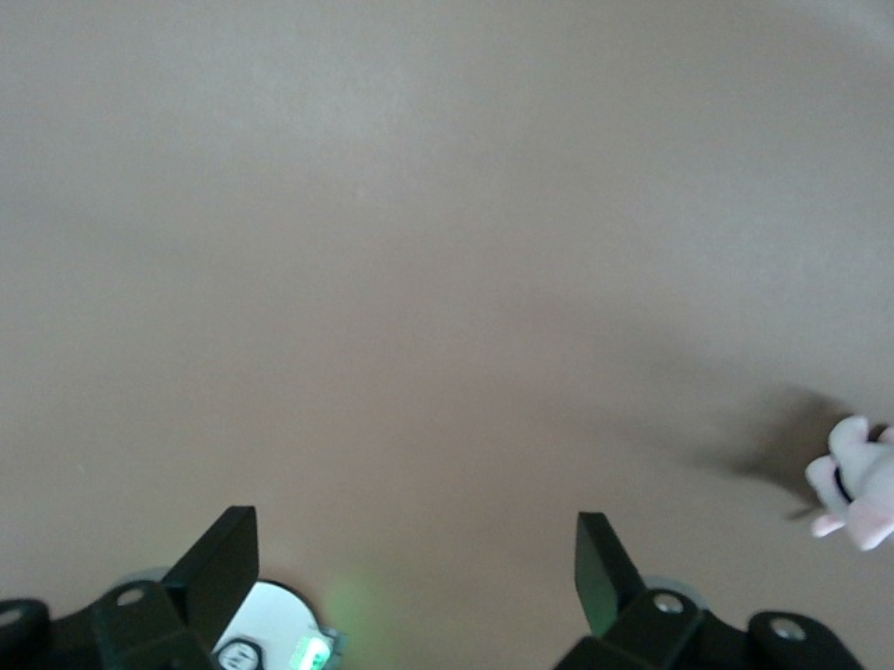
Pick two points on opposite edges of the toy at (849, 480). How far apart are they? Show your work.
Actual size ≈ 12.2 cm
Opposite edges: (849, 418), (849, 535)
Size in pixels = 535 − 418 = 117 px
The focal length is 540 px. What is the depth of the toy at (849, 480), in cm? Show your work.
Distance = focal length × actual size ÷ size in pixels = 540 × 12.2 ÷ 117 = 56.3 cm
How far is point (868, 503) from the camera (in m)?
0.53
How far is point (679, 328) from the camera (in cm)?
58.0
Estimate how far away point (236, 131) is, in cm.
57.0
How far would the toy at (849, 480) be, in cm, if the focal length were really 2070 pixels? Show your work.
Distance = focal length × actual size ÷ size in pixels = 2070 × 12.2 ÷ 117 = 215.8 cm
